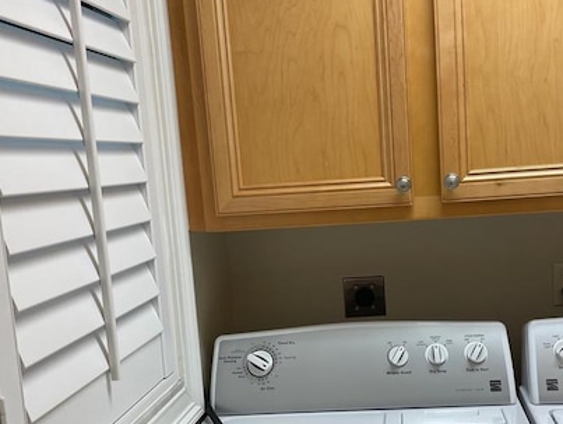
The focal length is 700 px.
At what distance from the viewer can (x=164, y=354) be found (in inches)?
47.3

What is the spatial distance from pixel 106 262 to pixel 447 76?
2.19 ft

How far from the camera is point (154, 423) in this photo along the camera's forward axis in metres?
1.13

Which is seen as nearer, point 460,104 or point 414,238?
point 460,104

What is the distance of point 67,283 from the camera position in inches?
34.0

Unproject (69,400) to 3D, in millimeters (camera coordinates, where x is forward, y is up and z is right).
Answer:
(863, -231, -258)

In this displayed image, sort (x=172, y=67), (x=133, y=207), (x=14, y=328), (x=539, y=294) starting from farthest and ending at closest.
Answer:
(x=539, y=294), (x=172, y=67), (x=133, y=207), (x=14, y=328)

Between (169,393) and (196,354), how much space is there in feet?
0.43

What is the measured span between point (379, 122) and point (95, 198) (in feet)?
1.80

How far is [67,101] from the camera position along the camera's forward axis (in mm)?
915

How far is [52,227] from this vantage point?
0.85 meters

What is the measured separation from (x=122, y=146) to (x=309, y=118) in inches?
13.7

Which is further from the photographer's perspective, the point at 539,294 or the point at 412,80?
the point at 539,294

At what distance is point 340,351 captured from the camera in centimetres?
134

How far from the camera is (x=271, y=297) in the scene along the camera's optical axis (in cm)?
165

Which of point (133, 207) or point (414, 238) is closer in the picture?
point (133, 207)

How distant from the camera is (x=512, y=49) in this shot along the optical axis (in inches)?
47.5

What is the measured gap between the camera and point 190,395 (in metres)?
1.31

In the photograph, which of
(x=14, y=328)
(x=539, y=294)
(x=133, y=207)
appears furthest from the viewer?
(x=539, y=294)

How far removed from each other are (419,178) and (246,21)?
1.37 ft

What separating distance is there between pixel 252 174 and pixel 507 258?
658 millimetres

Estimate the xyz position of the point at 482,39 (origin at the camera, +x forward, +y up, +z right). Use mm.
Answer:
(1213, 301, 353)

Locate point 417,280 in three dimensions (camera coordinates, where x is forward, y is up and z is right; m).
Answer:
(1.60, -0.16, 0.32)
